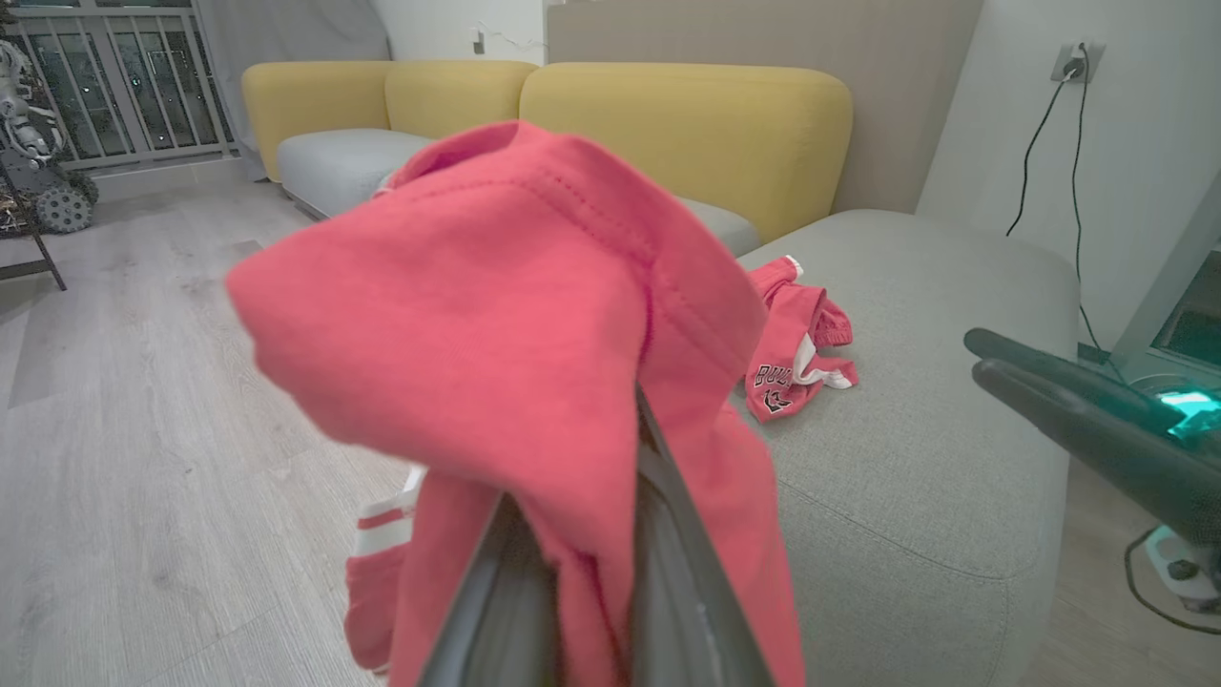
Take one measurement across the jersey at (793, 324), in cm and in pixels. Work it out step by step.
Real span ≈ 17.0 cm
Endpoints: (785, 255), (804, 406)
Span in pixels = √((804 − 785)² + (406 − 255)²) = 152 px
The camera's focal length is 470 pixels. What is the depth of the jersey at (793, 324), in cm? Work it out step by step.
Distance = focal length × real span / span in pixels = 470 × 17.0 / 152 = 52.6 cm
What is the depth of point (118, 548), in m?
0.720
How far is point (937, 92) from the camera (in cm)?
117.3
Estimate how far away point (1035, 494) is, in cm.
41.9
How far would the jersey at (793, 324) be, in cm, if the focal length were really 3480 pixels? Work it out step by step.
Distance = focal length × real span / span in pixels = 3480 × 17.0 / 152 = 389.2 cm
